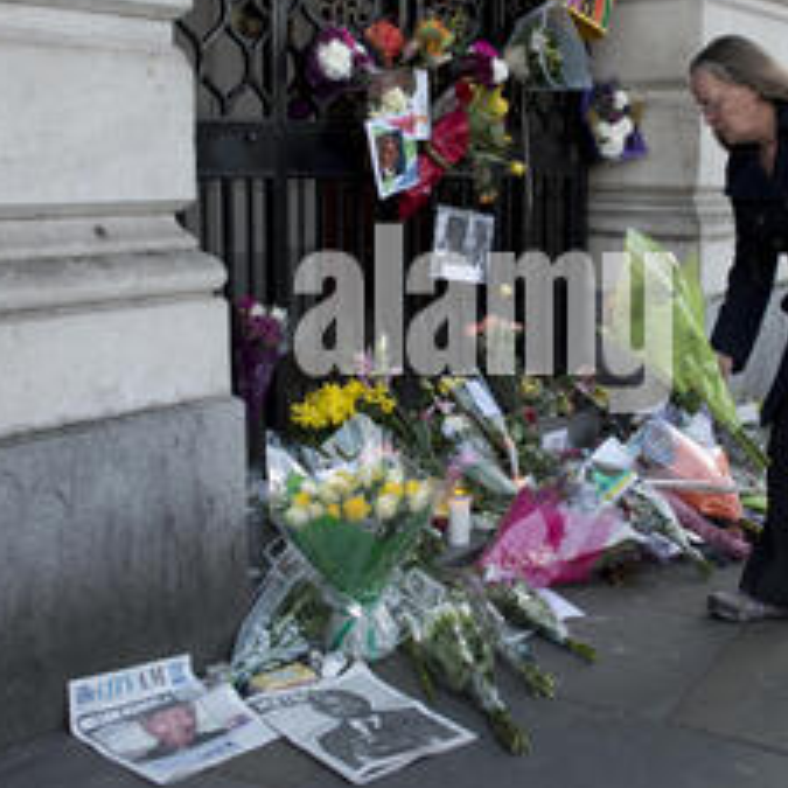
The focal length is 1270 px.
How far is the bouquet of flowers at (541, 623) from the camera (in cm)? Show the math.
Edge pixels: (488, 596), (591, 645)
Real size ≈ 37.5 cm
Size in pixels = √((591 − 488)² + (645 − 596)²) = 114 px
Depth = focal length × real size ÷ size in pixels = 1270 × 37.5 ÷ 114 = 417.8 cm
